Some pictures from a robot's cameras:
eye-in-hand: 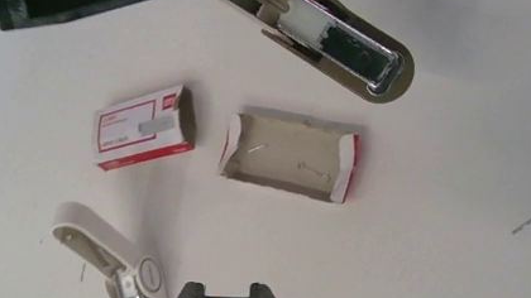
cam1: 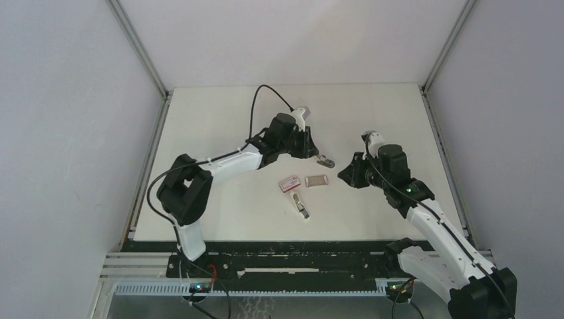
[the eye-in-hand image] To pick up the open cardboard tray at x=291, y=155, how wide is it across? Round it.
Roughly 4 centimetres.
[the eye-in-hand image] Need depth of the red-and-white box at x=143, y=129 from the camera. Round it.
The camera is 33 centimetres from the red-and-white box at x=143, y=129.
